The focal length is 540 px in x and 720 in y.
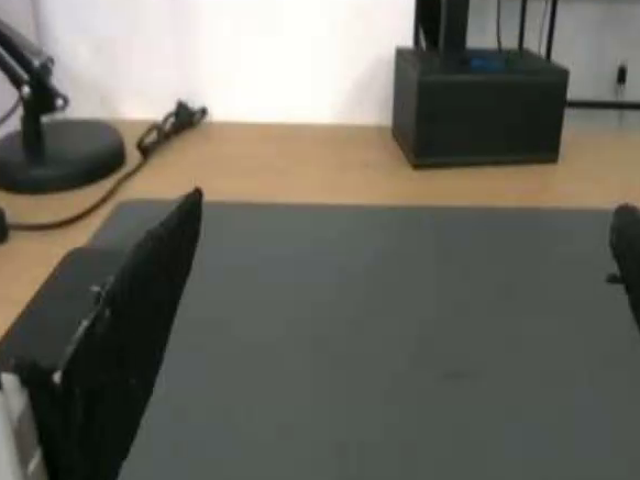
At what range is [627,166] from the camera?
66.6 centimetres

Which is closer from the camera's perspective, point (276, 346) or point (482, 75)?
point (276, 346)

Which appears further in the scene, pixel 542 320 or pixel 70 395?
pixel 542 320

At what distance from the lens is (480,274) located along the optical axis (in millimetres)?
471

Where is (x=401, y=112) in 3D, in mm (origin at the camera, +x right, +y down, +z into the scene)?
(108, -125, 691)

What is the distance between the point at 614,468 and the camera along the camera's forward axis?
30.6 centimetres

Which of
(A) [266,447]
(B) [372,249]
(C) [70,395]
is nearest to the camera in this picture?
(C) [70,395]

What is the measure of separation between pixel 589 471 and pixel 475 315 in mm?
135

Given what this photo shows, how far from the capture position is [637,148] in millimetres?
717

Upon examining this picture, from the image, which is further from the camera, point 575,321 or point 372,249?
point 372,249

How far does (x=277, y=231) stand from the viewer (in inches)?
20.96

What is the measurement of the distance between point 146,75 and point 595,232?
609 millimetres

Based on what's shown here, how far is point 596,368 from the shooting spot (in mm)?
373

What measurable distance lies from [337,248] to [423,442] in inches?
8.10

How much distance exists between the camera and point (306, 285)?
460mm

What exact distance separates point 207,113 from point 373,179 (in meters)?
0.281

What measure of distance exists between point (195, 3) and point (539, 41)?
240.8cm

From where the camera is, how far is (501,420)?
13.32 inches

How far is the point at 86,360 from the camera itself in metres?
0.087

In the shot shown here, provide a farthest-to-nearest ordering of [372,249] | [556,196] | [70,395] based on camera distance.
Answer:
1. [556,196]
2. [372,249]
3. [70,395]

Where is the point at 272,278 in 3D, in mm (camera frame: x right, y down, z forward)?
(-40, 24, 466)

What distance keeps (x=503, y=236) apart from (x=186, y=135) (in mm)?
445

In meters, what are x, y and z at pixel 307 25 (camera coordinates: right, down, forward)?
(-0.016, -0.227, 0.751)
